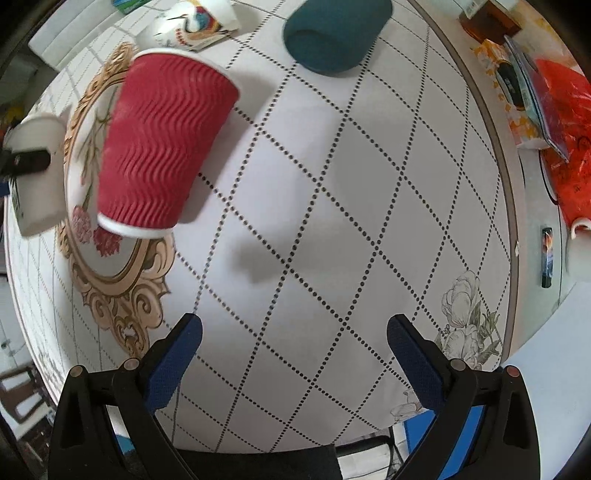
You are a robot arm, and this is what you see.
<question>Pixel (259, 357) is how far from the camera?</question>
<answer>0.195 m</answer>
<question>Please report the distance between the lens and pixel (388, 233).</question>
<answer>0.182 m</answer>
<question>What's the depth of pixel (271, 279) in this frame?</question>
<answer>0.186 m</answer>
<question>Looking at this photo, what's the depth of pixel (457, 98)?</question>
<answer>0.161 m</answer>
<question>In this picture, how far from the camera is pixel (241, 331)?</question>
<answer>0.191 m</answer>
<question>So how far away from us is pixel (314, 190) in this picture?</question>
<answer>0.178 m</answer>
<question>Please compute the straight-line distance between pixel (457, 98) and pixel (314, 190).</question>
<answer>0.214 m</answer>
